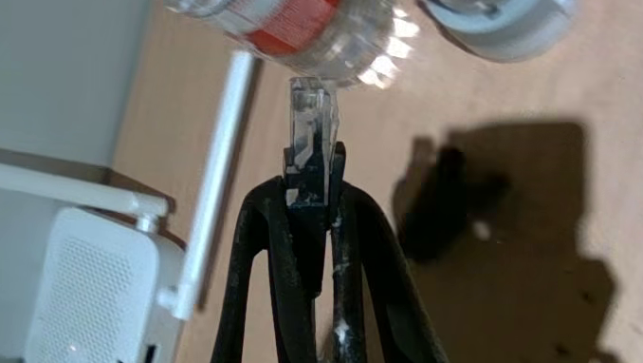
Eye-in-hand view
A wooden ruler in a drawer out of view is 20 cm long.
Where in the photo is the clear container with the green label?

At the top, but its label is red

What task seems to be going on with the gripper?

Handling a small clear-ended piece

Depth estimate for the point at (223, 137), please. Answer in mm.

around 403 mm

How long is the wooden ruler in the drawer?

20 cm

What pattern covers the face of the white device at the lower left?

It has a grid of many small dots or holes.

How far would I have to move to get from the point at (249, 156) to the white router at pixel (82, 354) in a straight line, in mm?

around 184 mm

